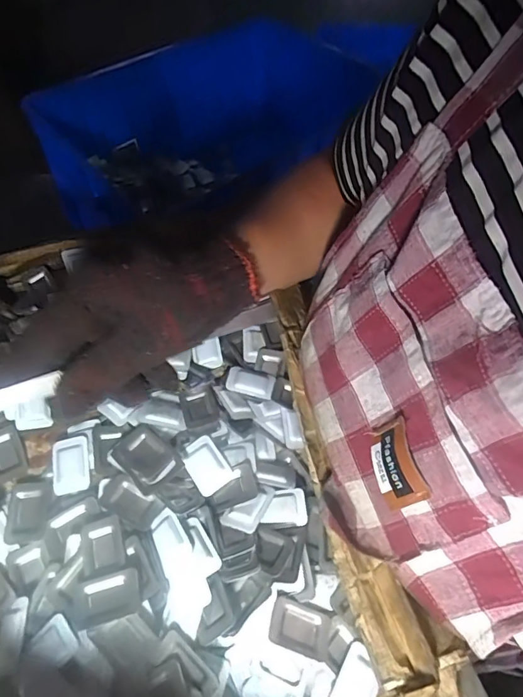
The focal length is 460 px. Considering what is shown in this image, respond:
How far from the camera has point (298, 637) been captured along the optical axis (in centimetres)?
28.6

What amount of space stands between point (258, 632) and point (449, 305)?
0.23m

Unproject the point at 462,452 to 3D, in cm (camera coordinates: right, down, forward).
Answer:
(9.4, 4.8, 21.2)

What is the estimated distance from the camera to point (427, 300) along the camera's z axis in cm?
23.9

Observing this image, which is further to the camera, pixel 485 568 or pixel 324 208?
pixel 324 208

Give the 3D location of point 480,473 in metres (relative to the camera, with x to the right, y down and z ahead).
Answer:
(0.101, 0.057, 0.210)

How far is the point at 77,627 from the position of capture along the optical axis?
0.27m

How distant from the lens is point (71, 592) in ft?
0.94

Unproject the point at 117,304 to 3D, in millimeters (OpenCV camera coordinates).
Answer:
(-82, -25, 259)

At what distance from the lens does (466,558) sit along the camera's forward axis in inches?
8.85

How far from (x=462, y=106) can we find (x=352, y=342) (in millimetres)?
134

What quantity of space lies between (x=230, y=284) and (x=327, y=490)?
0.16 metres

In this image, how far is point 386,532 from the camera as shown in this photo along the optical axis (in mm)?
261

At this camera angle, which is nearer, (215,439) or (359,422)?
(359,422)

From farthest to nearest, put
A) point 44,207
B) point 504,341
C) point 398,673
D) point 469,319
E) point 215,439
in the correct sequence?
point 44,207
point 215,439
point 398,673
point 469,319
point 504,341

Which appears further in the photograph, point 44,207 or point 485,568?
point 44,207

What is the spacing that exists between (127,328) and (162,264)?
4.3 centimetres

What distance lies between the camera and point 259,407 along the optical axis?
37.1 cm

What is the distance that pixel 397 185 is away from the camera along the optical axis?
0.27 metres

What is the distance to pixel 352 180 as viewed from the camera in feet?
1.16

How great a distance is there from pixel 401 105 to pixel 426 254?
100mm

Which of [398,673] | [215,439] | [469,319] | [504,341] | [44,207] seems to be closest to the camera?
[504,341]

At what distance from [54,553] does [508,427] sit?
289 millimetres
